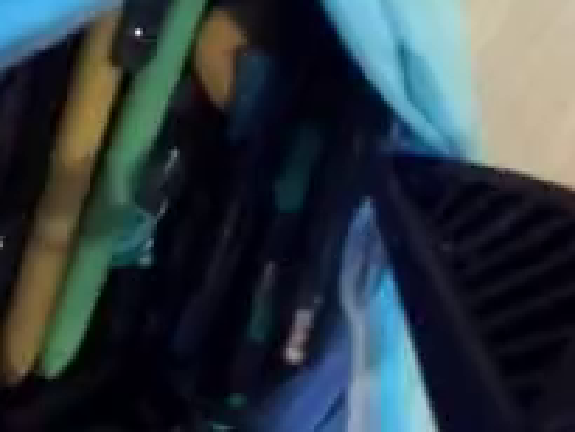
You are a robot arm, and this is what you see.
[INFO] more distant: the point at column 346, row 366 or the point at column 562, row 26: the point at column 562, row 26
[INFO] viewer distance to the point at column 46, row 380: 257 millimeters
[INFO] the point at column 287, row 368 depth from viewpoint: 226 millimeters
